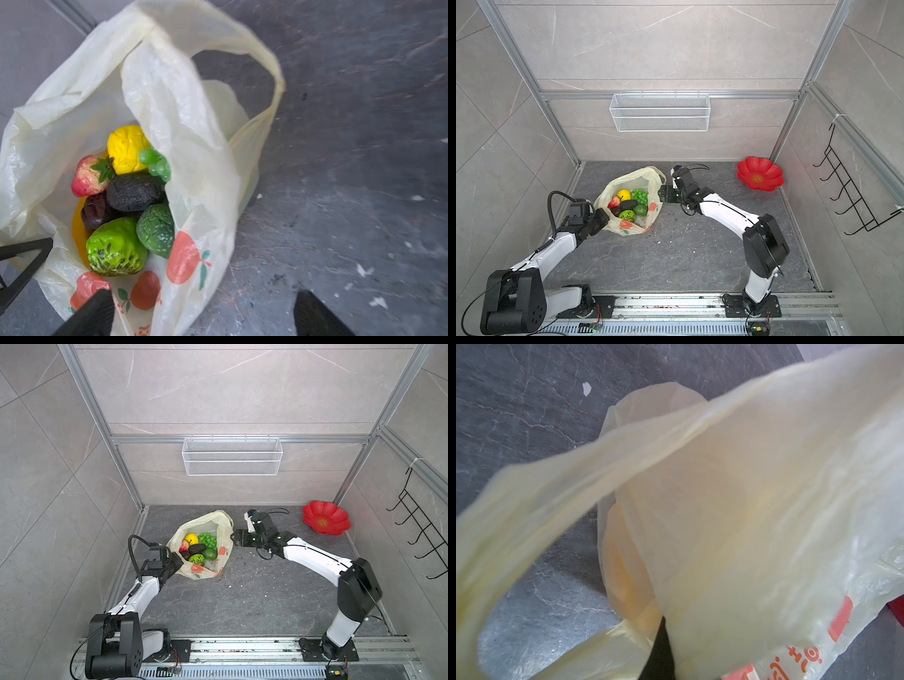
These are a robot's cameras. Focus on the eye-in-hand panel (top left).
- how far sideways is the green bumpy ball at column 115, row 247 from the tool tip
Answer in a sentence.
- Measured left/right from the fingertips, the green bumpy ball at column 115, row 247 sits 0.101 metres left.
- Must the jaws be moved left so they line up with the strawberry at column 88, row 177? True or false?
- True
- In the direction the gripper is pointing, how far off is the yellow knobbly fruit at column 127, row 149? Answer in a sentence.
- The approach depth from the fingertips to the yellow knobbly fruit at column 127, row 149 is about 0.214 metres.
- What's the along-axis gap between the gripper tips and the strawberry at column 88, row 177? Answer in a sentence.
- To be level with the strawberry at column 88, row 177, the gripper must still advance 0.209 metres.
- What forward distance along the gripper's pointing direction separates the fingertips from the green bumpy ball at column 115, row 247? Answer in a sentence.
- The gripper's remaining advance to be level with the green bumpy ball at column 115, row 247 is 0.137 metres.
- Left/right offset of the yellow knobbly fruit at column 127, row 149 with respect to the end effector? Answer in a sentence.
- The lateral move that lines the hand up with the yellow knobbly fruit at column 127, row 149 is 0.097 metres left.
